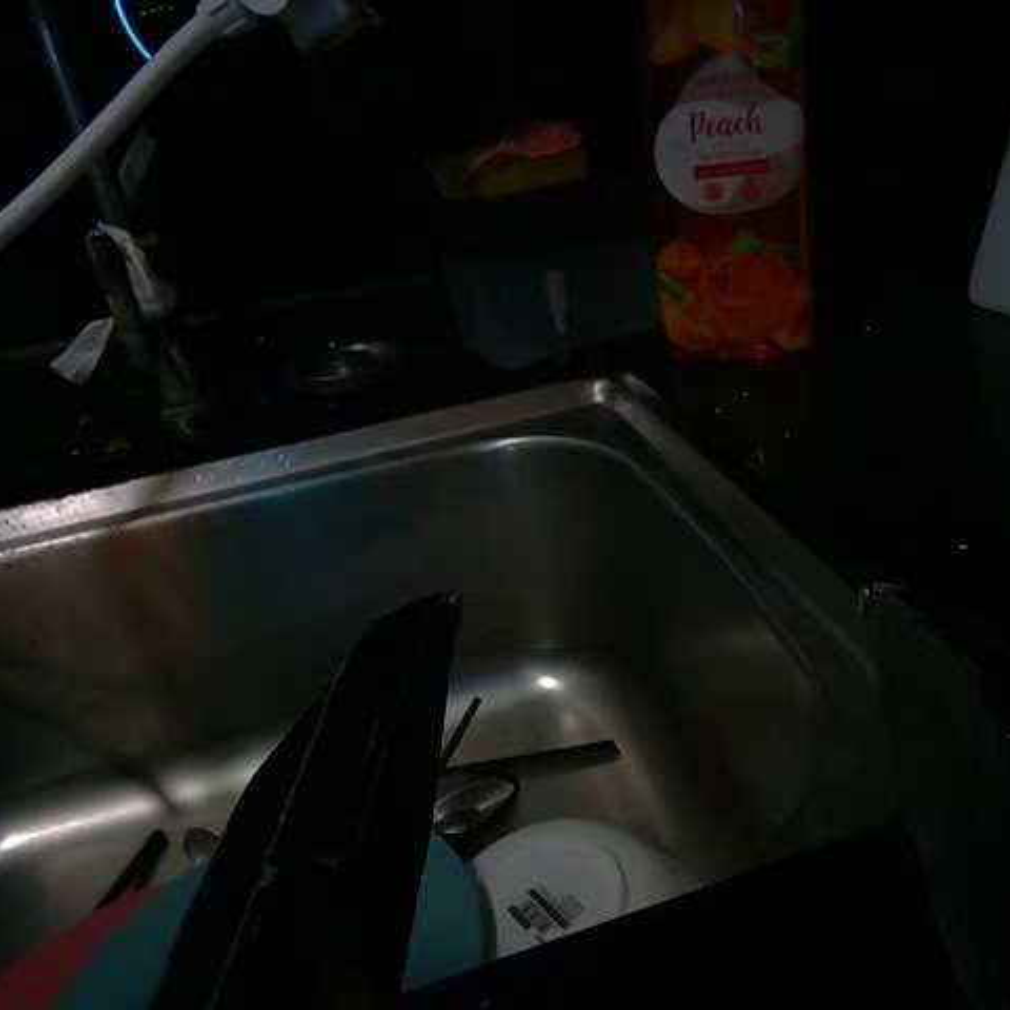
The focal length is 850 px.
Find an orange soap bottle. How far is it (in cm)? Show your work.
Position in the image: (726, 57)
Edges: (657, 181), (805, 177)
Apparent size = sqrt((805 - 657)**2 + (181 - 177)**2) = 148 px
Actual size ~ 7.8 cm
Distance from the camera = focal length * actual size / apparent size = 850 * 7.8 / 148 = 44.8 cm
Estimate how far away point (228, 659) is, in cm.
54.5
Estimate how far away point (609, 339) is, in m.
0.576
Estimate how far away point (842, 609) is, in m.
0.308
